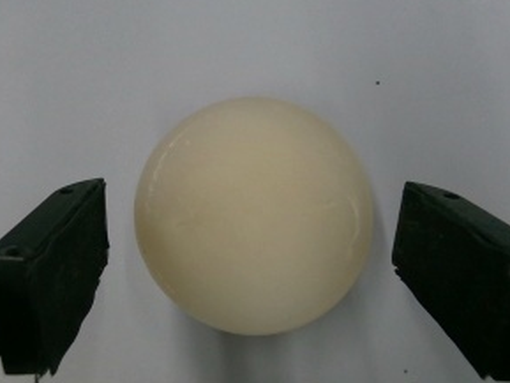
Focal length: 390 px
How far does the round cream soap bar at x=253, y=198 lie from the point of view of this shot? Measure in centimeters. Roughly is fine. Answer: about 10 centimeters
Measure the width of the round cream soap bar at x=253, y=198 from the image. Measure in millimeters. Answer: about 62 millimeters
